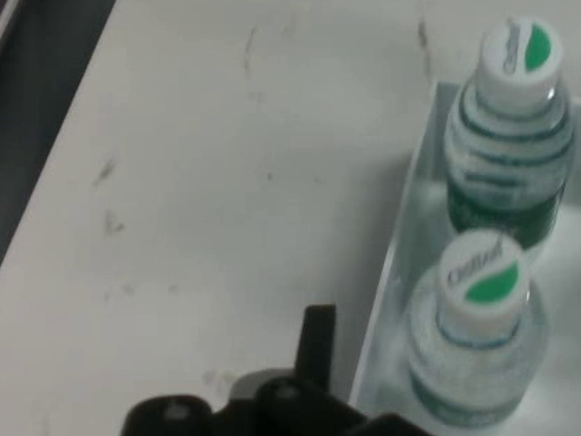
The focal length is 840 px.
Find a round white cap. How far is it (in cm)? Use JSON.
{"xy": [522, 52], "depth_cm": 32.5}
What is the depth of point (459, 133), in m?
0.373
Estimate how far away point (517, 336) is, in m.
0.316
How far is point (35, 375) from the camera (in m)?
0.486
